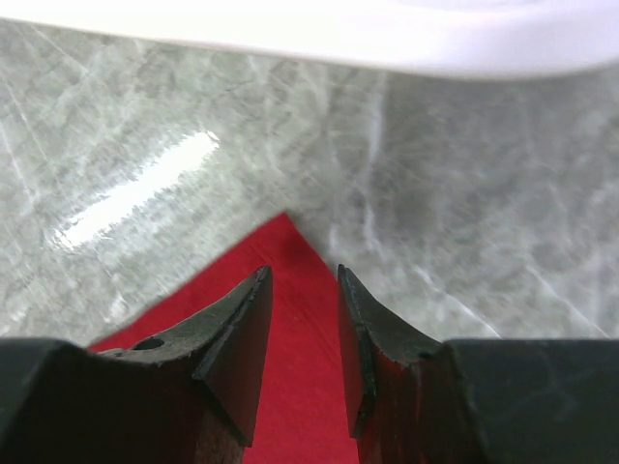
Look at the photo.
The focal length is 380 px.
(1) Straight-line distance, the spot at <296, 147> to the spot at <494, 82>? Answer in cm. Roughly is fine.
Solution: 8 centimetres
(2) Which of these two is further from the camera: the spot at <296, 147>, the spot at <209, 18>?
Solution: the spot at <296, 147>
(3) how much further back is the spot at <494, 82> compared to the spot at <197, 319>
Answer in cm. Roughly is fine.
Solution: 5 centimetres
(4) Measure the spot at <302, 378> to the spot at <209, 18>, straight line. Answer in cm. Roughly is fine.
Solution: 17 centimetres
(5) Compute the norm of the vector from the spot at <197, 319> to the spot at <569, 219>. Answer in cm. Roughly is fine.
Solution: 16 centimetres
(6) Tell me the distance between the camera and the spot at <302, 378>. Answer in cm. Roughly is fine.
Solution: 19 centimetres
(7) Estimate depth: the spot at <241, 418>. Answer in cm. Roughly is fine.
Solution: 10 centimetres
